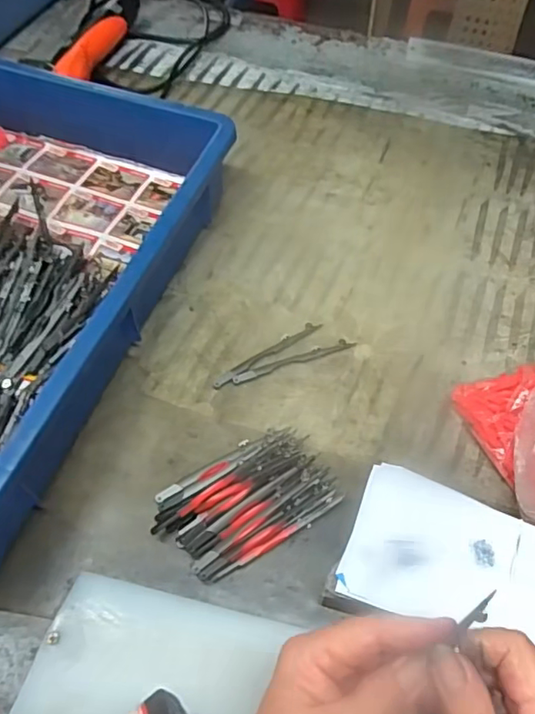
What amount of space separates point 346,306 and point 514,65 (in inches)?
16.89

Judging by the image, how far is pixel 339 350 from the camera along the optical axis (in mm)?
476

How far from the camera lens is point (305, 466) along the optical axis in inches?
15.74

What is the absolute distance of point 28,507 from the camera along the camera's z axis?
1.263ft

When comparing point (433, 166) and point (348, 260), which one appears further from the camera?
point (433, 166)

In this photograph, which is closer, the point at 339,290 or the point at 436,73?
the point at 339,290

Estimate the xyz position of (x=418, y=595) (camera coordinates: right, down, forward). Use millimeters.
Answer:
(92, 145, 323)

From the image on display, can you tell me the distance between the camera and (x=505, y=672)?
0.754ft

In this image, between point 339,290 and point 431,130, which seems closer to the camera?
point 339,290

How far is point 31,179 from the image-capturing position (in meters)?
0.589

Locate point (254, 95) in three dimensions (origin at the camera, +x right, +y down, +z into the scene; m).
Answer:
(-0.011, -0.297, 0.677)

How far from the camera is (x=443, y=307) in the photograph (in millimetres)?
500

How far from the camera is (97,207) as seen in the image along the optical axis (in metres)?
0.571

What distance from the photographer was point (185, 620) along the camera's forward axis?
35.5cm

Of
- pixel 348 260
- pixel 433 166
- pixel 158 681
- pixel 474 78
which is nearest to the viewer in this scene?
pixel 158 681

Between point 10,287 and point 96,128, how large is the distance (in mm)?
199

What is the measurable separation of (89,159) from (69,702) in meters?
0.493

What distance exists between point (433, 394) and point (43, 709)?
340mm

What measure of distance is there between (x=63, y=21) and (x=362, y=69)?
0.369 meters

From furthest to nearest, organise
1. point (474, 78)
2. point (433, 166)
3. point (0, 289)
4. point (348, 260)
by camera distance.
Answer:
point (474, 78), point (433, 166), point (348, 260), point (0, 289)

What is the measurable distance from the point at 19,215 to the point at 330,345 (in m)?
0.308

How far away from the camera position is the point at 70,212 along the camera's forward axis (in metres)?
0.569

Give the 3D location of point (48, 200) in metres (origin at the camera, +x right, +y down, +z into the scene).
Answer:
(-0.204, -0.146, 0.578)
